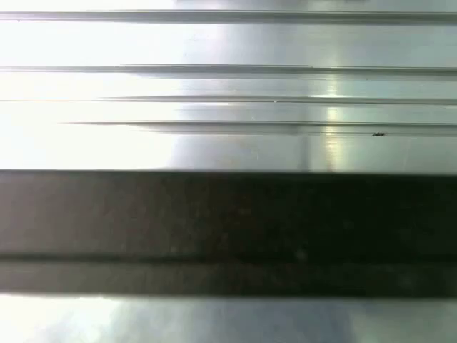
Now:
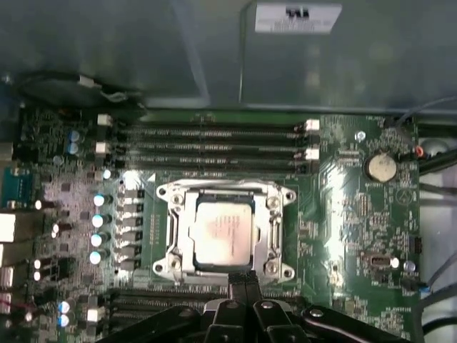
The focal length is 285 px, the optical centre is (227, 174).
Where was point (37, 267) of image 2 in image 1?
out of view
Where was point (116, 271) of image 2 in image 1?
out of view
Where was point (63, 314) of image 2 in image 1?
out of view
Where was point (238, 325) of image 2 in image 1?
on the gripper
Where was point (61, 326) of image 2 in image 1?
out of view
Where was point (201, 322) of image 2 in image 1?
on the gripper
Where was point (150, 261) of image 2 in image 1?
out of view
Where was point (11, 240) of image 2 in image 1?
out of view
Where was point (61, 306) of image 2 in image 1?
out of view
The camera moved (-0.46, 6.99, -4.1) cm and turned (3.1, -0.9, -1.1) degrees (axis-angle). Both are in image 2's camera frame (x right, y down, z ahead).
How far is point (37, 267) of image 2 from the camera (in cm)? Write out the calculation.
Match in image 1: out of view, so can't triangulate
Depth ≈ 19.8 cm
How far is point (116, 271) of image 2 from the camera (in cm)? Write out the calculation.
Match in image 1: out of view, so can't triangulate
Depth ≈ 20.7 cm
